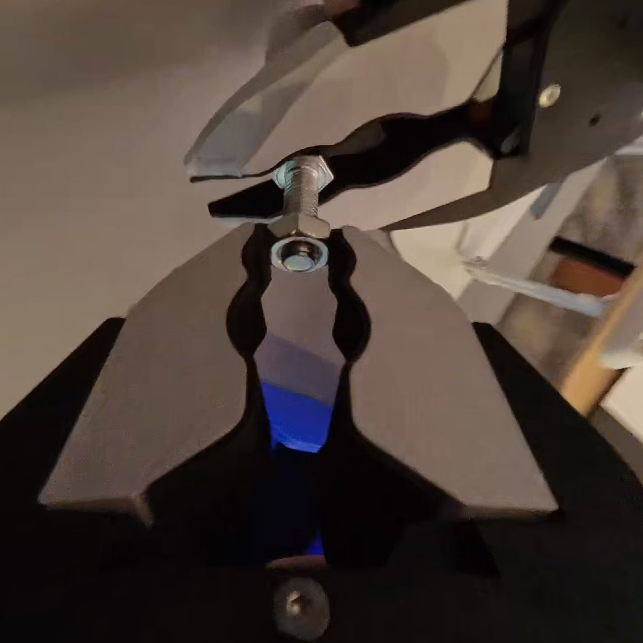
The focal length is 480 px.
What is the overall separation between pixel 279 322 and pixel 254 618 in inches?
11.47

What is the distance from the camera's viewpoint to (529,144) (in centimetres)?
14.9

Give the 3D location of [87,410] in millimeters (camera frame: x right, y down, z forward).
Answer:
(-36, 13, 74)

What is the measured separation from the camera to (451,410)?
7.8 centimetres

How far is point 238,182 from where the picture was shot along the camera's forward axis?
0.254 metres

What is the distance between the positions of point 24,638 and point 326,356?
350 mm

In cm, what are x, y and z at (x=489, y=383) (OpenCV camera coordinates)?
(2.7, 1.0, 8.3)

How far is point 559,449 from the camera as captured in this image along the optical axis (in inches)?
2.89

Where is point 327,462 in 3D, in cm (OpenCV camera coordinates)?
(0.3, 10.0, 36.9)

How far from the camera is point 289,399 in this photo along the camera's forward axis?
0.348m

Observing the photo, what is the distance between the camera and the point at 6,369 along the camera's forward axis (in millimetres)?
226

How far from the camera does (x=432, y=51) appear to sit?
0.117 meters

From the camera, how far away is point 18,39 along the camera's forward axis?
16.5 centimetres

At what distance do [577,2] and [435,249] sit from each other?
308mm

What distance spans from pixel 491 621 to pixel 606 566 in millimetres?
19

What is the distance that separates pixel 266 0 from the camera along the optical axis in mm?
218
